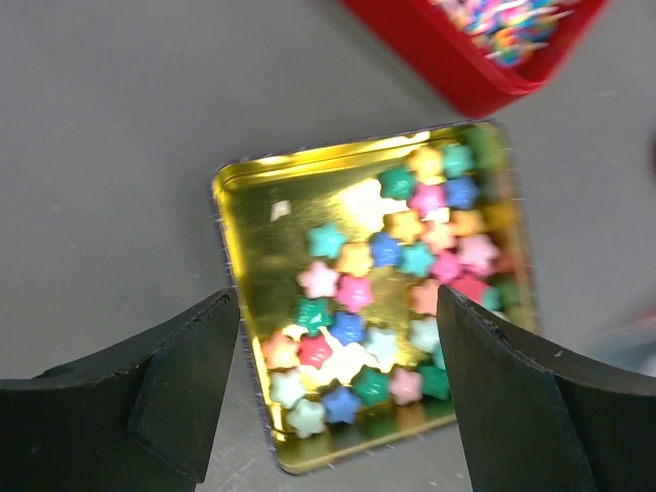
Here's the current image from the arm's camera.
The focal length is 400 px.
Aligning the TCP with the gold tin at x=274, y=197 requires a shift to the left.
Looking down the gripper's axis, the fingertips are behind the gold tin by 11 centimetres.
